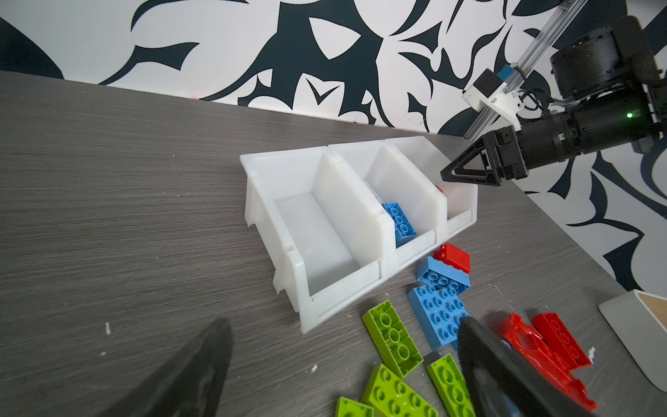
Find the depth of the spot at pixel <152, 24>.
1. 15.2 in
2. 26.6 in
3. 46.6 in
1

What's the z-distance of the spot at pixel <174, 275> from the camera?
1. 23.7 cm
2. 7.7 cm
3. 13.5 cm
1

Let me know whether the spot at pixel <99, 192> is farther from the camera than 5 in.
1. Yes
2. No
1

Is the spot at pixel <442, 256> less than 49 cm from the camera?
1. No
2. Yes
2

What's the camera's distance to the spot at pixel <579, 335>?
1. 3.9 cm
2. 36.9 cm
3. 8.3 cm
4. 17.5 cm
2

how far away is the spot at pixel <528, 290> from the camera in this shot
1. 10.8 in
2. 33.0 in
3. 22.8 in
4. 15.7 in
4

